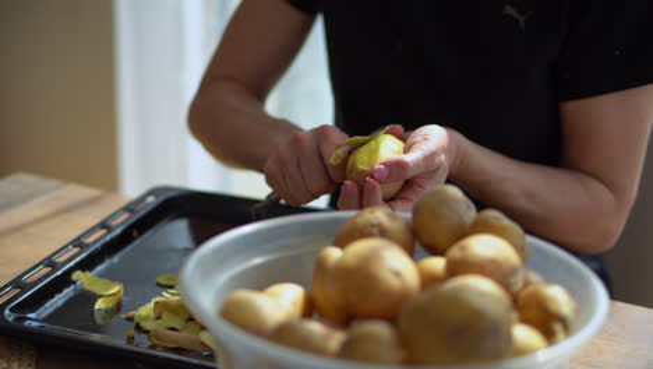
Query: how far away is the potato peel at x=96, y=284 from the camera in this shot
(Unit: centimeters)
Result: roughly 102 cm
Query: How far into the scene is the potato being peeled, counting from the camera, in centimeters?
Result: roughly 102 cm
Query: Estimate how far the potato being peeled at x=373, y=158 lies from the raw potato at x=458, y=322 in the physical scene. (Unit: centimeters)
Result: roughly 38 cm
